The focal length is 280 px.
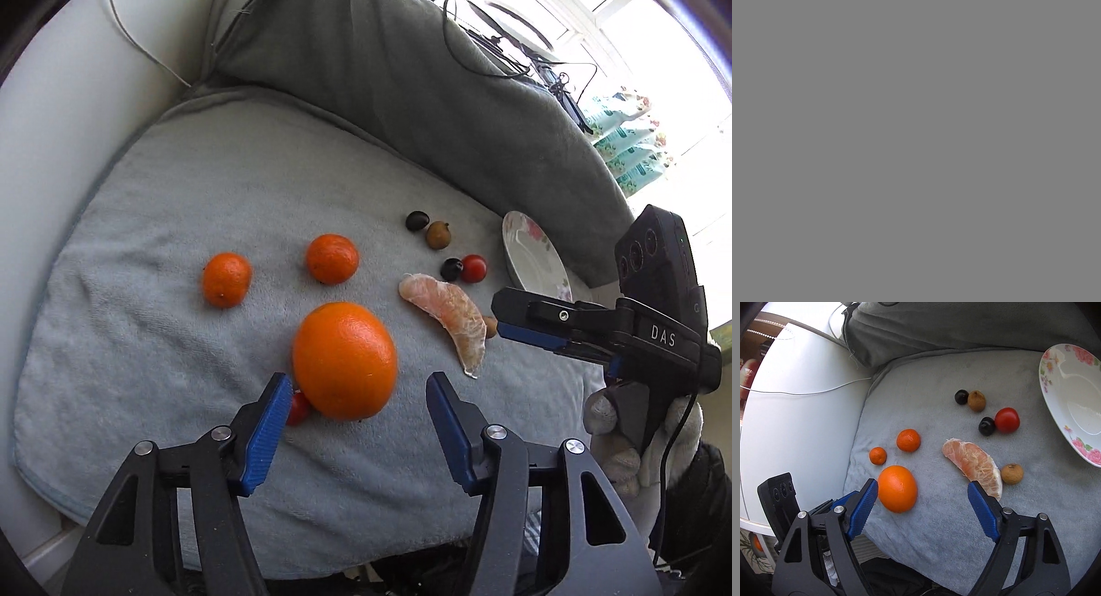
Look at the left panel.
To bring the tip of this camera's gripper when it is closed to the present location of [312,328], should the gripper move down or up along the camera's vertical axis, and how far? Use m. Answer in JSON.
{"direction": "up", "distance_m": 0.021}

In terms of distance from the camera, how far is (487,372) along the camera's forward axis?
26.1 centimetres

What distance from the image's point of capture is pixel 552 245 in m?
0.38

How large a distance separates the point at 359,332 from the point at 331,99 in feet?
0.95

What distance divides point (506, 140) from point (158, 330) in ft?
1.27

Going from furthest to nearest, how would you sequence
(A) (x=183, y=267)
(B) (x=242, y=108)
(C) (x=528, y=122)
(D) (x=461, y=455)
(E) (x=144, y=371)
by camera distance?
(B) (x=242, y=108)
(C) (x=528, y=122)
(A) (x=183, y=267)
(E) (x=144, y=371)
(D) (x=461, y=455)

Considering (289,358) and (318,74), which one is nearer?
(289,358)

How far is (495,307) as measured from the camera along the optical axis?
0.13 metres

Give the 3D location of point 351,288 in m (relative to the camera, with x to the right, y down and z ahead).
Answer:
(-0.007, -0.012, 0.230)

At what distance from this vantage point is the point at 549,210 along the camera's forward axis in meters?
0.35

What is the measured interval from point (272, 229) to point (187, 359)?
0.12 m

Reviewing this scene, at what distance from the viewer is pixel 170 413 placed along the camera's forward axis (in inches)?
5.43

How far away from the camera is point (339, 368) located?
14.8cm

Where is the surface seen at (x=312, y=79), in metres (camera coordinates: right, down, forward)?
(-0.057, -0.260, 0.248)

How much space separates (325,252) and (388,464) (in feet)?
0.54

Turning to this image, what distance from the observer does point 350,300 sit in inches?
8.90

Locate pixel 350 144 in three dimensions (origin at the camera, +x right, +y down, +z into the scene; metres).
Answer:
(-0.011, -0.189, 0.299)

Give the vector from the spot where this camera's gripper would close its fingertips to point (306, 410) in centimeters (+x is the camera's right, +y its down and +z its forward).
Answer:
(-3.4, 3.2, 3.5)

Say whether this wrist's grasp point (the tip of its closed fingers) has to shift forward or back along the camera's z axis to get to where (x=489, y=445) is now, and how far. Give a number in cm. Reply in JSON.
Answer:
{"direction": "back", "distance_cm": 6.1}

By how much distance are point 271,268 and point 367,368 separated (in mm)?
109

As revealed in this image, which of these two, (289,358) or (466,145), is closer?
(289,358)

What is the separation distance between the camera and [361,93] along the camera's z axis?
25.8 centimetres

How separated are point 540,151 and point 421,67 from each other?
6.96 inches

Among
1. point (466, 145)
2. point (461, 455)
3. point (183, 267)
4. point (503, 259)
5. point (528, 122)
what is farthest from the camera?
point (503, 259)

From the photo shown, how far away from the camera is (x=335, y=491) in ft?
0.53

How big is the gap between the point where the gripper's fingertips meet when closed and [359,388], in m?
0.02

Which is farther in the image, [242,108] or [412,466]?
[242,108]
